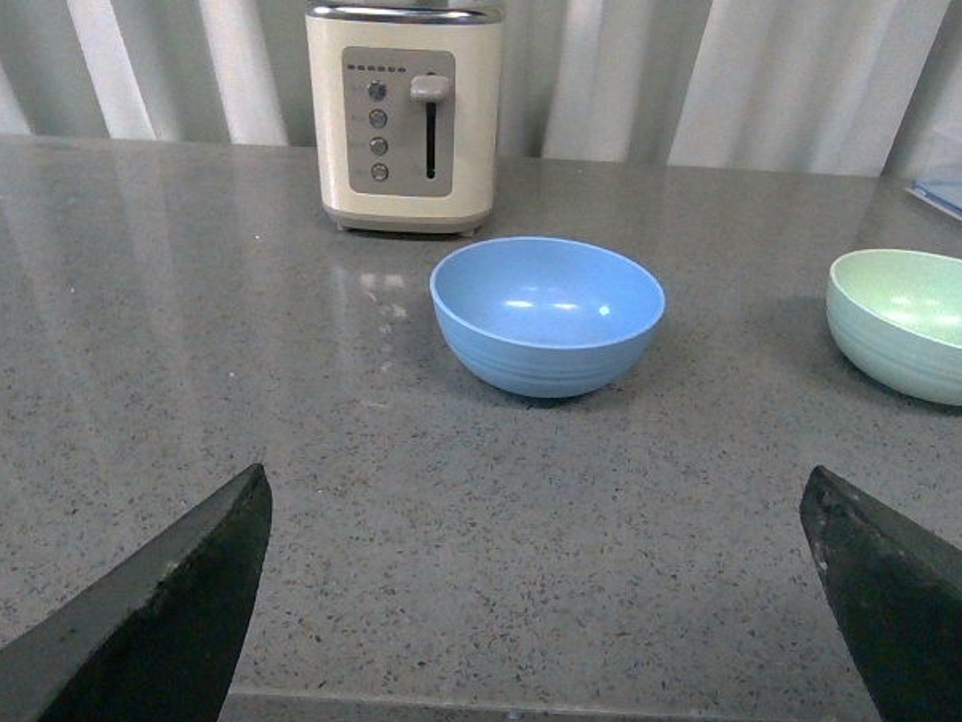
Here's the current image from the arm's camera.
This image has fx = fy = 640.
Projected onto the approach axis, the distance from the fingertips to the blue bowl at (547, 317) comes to 12.3 in.
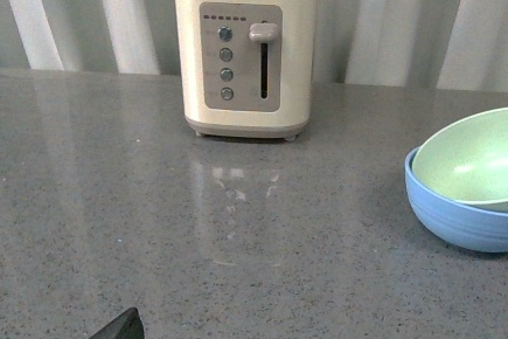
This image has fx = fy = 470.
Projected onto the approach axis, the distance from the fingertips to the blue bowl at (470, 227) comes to 8.8 in.
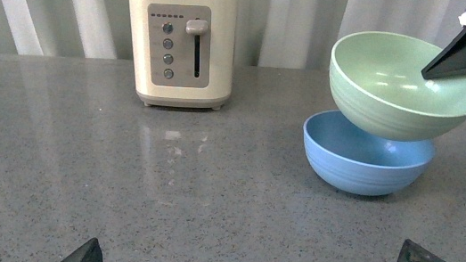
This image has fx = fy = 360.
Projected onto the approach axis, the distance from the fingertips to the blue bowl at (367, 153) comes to 12.3 in.
